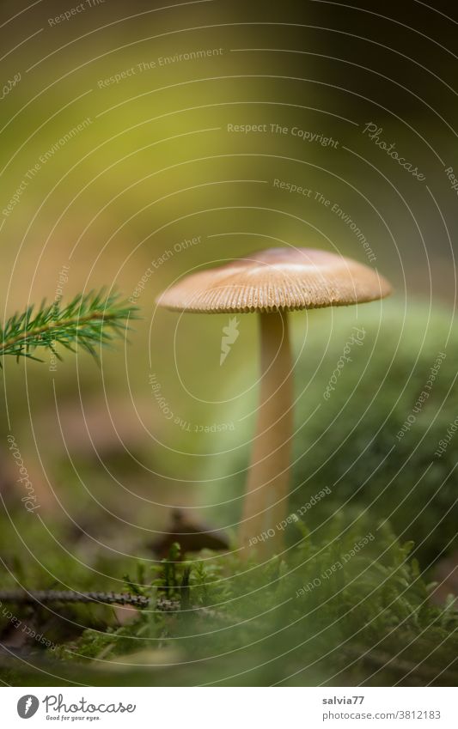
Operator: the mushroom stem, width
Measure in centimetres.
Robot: ~1.1 cm
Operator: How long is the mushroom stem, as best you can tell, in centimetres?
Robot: ~7.4 cm
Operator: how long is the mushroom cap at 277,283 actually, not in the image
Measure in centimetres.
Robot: ~6.0 cm
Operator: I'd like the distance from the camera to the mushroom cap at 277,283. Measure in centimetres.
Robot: ~23.0 cm
